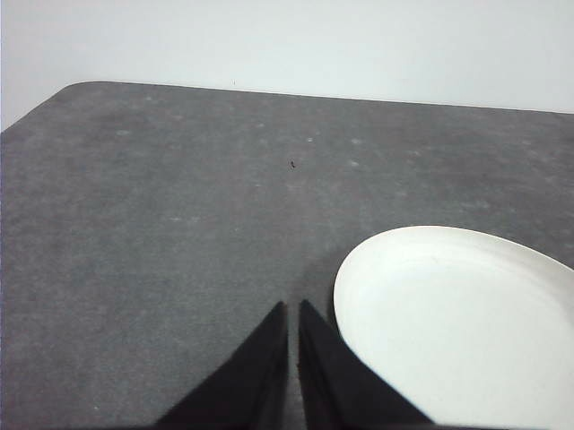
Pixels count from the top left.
Which of the two, the desk at [160, 233] or the spot at [356, 394], is further from the camera? Use a full sentence.
As for the desk at [160, 233] and the spot at [356, 394], the farther away is the desk at [160, 233].
Compare the spot at [157, 288] with the spot at [96, 336]: which one is closer to the camera? Use a full sentence.
In the depth comparison of the spot at [157, 288] and the spot at [96, 336], the closer one is the spot at [96, 336].
the depth at the spot at [58, 260]? Use a full sentence.
The image puts the spot at [58, 260] at a depth of 309 millimetres.
Please give distance of the desk at [160, 233] from the spot at [300, 28]. Use a full sentence.
From the desk at [160, 233] to the spot at [300, 28] it is 461 millimetres.
How far from the spot at [310, 290] is the spot at [96, 336]? Use a full sentence.
The distance from the spot at [96, 336] to the spot at [310, 290] is 146 millimetres.
From the spot at [449, 152], how far is the spot at [157, 288]? Use a full sentence.
The distance of the spot at [449, 152] from the spot at [157, 288] is about 434 millimetres.
In the actual world, the spot at [356, 394] is how far from the spot at [58, 260]? Use a full sentence.
The spot at [356, 394] and the spot at [58, 260] are 301 millimetres apart.
